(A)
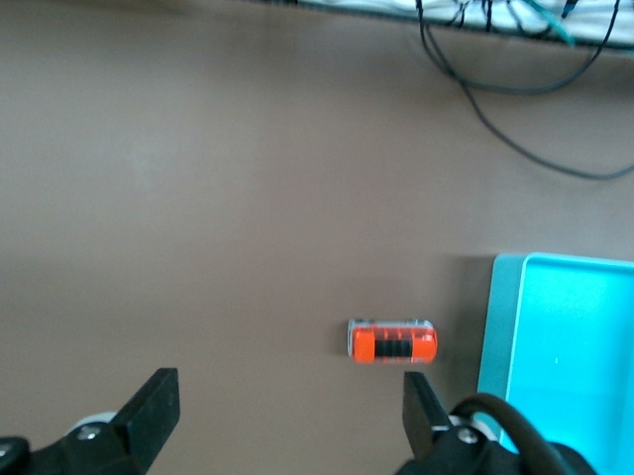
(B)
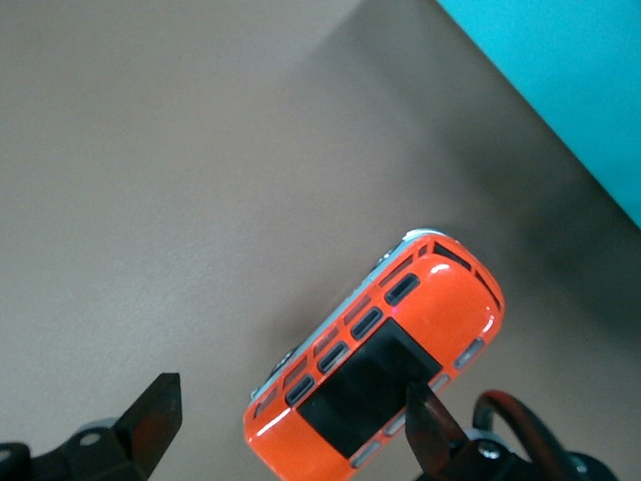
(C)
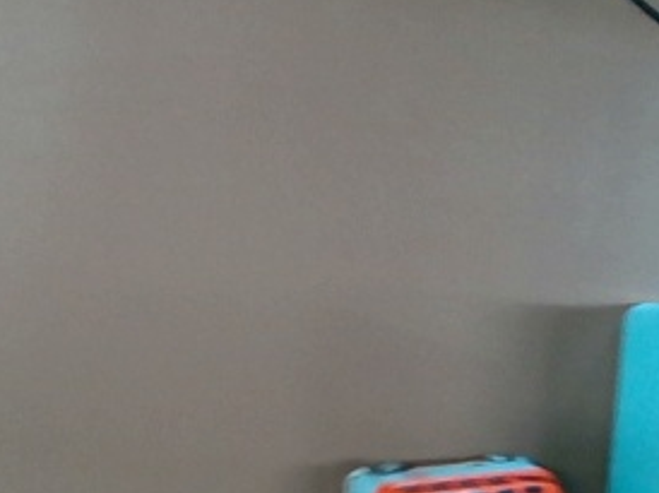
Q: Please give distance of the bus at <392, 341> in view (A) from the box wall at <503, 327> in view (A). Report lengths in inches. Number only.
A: 5.8
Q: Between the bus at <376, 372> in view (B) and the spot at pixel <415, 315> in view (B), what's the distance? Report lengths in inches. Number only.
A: 1.1
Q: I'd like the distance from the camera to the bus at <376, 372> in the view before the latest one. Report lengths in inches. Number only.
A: 6.0
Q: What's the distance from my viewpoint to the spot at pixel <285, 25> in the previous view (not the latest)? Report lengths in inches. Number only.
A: 7.8
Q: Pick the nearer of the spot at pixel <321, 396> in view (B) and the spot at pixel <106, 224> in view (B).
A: spot at pixel <321, 396> in view (B)
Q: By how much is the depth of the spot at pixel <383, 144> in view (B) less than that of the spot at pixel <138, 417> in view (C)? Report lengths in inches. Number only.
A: 14.3
